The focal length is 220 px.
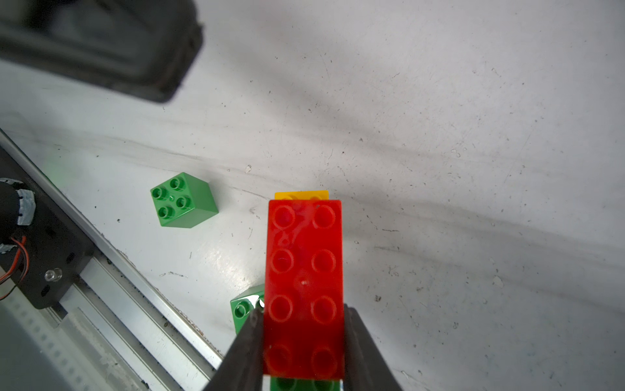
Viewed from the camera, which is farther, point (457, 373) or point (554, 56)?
point (554, 56)

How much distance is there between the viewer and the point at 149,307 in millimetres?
204

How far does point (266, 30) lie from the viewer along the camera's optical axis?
23.9 cm

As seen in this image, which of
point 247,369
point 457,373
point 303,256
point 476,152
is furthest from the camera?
point 476,152

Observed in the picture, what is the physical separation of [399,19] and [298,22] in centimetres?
10.5

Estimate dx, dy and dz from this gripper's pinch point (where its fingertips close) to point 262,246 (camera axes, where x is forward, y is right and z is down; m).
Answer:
(0.105, -0.039, -0.008)

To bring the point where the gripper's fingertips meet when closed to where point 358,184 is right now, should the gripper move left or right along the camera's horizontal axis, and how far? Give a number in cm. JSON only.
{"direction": "right", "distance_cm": 4.9}

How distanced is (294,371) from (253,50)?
26.4 centimetres

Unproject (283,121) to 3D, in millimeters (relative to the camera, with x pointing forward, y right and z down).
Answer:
(219, -21, -69)

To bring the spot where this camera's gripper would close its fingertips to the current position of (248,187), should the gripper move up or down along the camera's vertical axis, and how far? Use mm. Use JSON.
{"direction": "up", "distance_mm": 58}

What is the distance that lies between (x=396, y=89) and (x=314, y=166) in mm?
107

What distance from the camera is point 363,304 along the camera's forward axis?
18.3cm

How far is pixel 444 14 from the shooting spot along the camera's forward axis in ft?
0.722

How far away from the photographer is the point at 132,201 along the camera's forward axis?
22.3cm

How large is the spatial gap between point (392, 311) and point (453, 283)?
54 mm

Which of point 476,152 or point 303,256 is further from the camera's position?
point 476,152

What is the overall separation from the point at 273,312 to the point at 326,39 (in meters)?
0.245

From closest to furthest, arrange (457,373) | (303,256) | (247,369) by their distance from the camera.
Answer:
(247,369), (303,256), (457,373)

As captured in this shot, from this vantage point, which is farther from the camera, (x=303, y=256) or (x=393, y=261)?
(x=393, y=261)

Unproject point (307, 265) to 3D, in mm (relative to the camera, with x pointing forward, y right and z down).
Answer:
(86, 1, 25)

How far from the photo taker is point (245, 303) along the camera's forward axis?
15.6cm

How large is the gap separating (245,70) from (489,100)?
238mm

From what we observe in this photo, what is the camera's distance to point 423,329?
0.175 m

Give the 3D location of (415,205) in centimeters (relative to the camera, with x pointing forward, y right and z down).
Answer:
(19.2, 9.8, 0.8)

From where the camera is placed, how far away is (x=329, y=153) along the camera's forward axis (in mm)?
208

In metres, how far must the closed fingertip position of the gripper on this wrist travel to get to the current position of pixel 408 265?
0.125

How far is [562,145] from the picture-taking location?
0.616 feet
